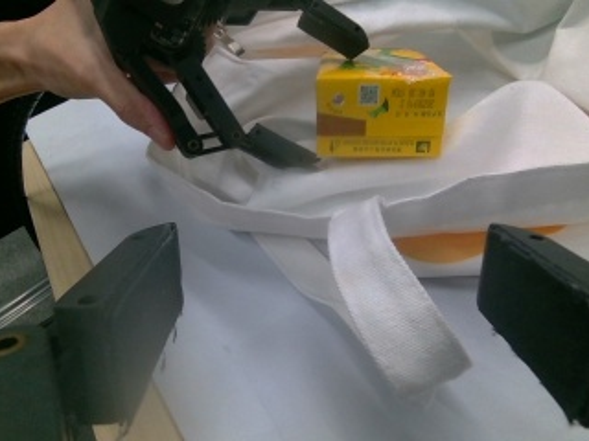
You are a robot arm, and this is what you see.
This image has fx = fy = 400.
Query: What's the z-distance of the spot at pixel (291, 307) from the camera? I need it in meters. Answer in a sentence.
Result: Measured from the camera, the spot at pixel (291, 307) is 0.207 meters away.
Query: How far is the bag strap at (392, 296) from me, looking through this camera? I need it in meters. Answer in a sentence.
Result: From the viewpoint of this photo, the bag strap at (392, 296) is 0.121 meters away.
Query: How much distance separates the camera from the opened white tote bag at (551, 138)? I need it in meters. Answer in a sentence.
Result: From the viewpoint of this photo, the opened white tote bag at (551, 138) is 0.209 meters away.
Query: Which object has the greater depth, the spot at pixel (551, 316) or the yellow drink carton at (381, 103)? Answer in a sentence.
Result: Measured from the camera, the farther of the spot at pixel (551, 316) and the yellow drink carton at (381, 103) is the yellow drink carton at (381, 103).
